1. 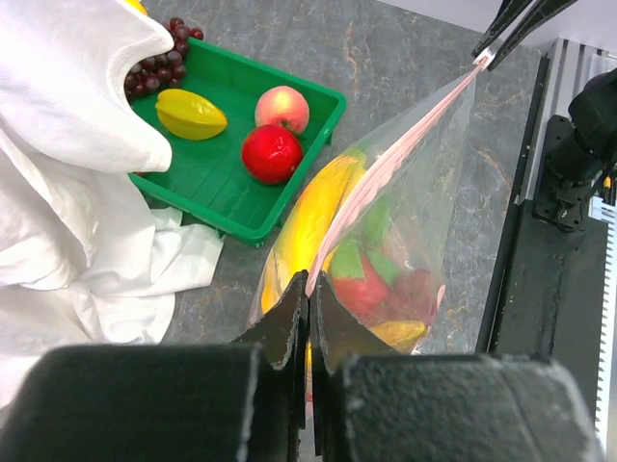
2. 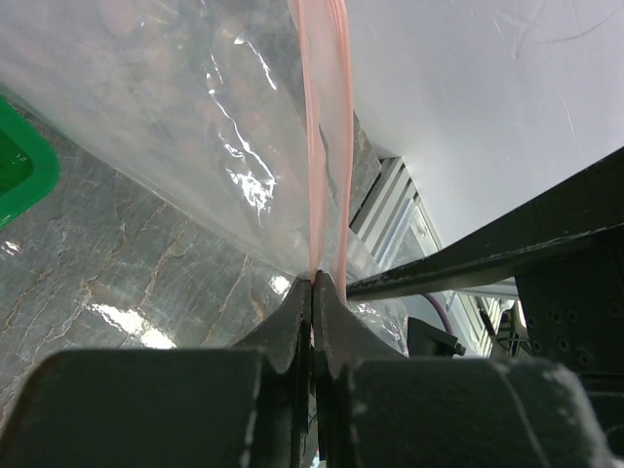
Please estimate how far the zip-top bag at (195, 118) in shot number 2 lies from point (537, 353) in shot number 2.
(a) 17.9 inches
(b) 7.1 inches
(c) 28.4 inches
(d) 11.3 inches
d
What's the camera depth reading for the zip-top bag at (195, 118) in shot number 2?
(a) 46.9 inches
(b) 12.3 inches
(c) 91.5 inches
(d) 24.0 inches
b
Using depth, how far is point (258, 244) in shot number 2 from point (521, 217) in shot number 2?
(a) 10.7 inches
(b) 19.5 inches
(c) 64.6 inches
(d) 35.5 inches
a
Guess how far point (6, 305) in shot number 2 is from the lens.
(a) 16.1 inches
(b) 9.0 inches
b
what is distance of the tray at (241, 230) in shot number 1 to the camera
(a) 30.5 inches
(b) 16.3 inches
b
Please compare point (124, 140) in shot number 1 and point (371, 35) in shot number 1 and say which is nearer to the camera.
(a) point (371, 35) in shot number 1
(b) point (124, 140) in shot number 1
b
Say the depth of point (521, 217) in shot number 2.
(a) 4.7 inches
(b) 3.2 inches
a
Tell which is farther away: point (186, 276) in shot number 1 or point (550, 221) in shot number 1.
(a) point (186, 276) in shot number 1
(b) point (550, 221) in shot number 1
b
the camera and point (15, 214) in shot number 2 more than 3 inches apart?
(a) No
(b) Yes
b
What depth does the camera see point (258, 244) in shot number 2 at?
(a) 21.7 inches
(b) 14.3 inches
b
